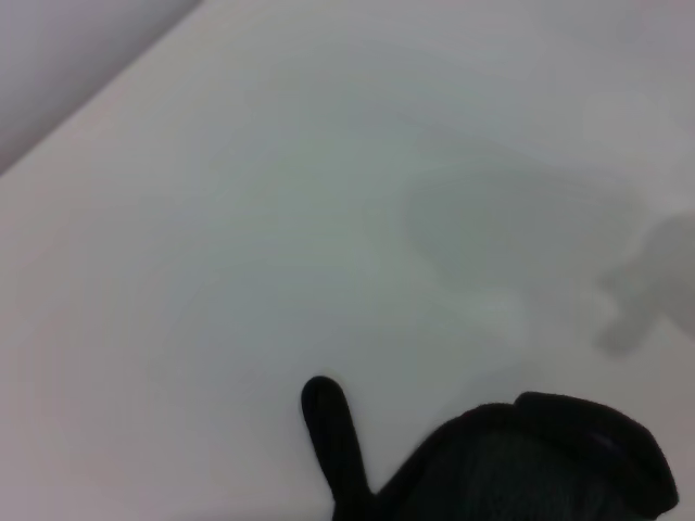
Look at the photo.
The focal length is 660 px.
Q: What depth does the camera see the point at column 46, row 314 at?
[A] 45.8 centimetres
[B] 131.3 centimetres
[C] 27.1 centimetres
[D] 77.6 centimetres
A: [C]
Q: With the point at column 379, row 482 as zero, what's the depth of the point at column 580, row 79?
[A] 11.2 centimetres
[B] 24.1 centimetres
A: [A]
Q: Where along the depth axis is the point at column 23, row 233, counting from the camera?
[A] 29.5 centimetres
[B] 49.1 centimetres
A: [A]
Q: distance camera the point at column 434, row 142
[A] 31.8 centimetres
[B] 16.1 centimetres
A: [A]
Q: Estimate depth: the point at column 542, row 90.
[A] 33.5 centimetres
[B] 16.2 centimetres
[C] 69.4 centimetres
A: [A]
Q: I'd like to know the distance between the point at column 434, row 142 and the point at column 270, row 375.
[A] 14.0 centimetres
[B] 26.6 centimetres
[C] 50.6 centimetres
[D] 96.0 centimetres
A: [A]
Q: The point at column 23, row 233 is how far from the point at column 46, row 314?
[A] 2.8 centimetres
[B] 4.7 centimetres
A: [B]
